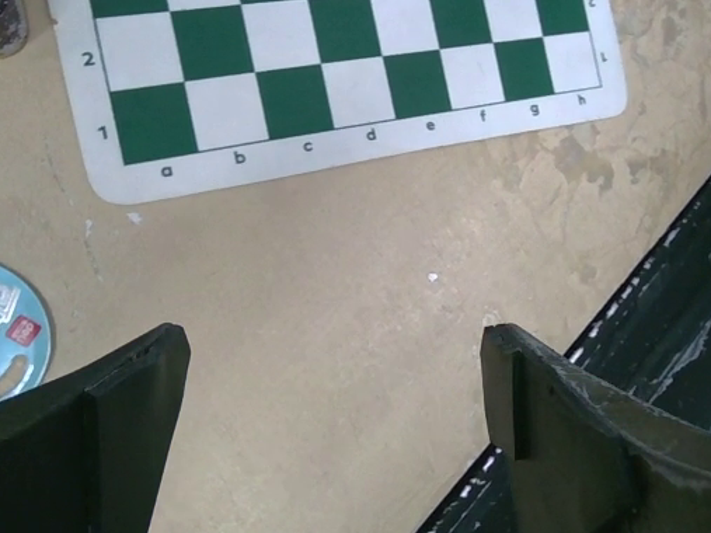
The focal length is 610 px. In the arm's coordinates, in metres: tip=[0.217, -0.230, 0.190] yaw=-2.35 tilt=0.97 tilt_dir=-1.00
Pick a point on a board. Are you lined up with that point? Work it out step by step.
Board: at (305, 32)
Going straight down, the gripper lands at: (253, 317)
Offset right in the image: about 0.024 m
Offset up in the image: about 0.155 m
Image right, in the arm's axes = (cos(yaw), sin(yaw)) = (cos(-2.35), sin(-2.35)) = (-0.703, -0.711)
Image up, in the arm's axes = (-sin(yaw), cos(yaw)) = (0.711, -0.703)
Move = offset right * image right + offset up * image up = 0.024 * (-0.703, -0.711) + 0.155 * (0.711, -0.703) = (0.093, -0.126) m
Target = tip + move = (0.217, -0.230) + (0.093, -0.126) = (0.310, -0.356) m
Distance to move = sqrt(0.093^2 + (-0.126)^2) = 0.157 m
Lined up (within 0.02 m)? 0.157 >= 0.02, so no
